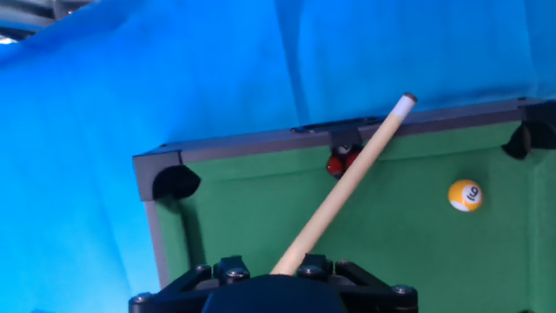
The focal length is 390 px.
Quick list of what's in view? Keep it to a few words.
Pool table, cue stick, balls, blue sheet, black gripper

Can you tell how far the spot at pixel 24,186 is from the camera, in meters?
0.400 m

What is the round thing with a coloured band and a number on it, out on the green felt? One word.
Ball

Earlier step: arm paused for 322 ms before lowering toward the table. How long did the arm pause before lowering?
It paused for 322 ms.

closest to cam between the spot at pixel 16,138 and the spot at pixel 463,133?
the spot at pixel 463,133

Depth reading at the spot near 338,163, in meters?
0.360 m

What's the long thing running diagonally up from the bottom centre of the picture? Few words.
A wooden cue stick

